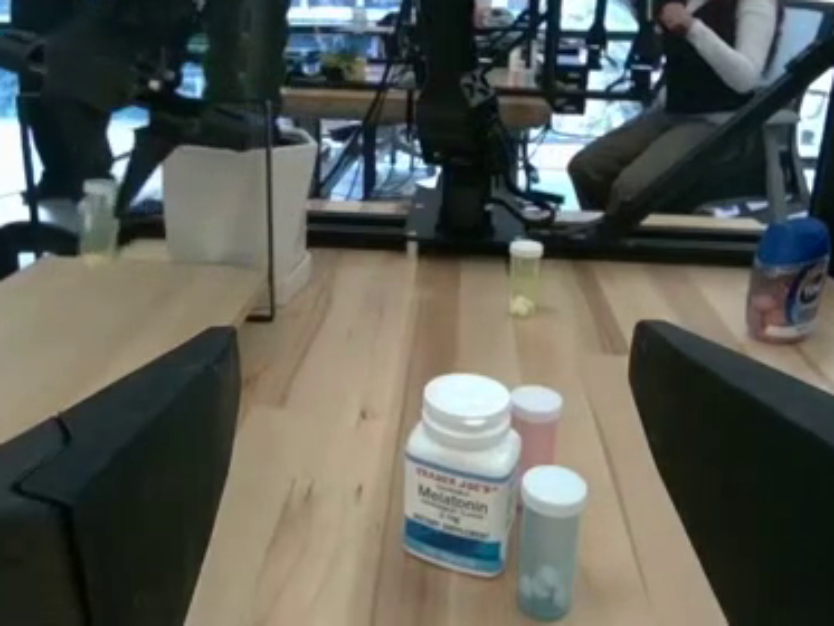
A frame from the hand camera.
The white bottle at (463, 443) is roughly 1.9 inches across.
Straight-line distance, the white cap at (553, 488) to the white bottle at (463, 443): 1.6 inches.
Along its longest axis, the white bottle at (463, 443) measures 3.5 inches.
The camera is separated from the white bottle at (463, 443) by 12.3 inches.
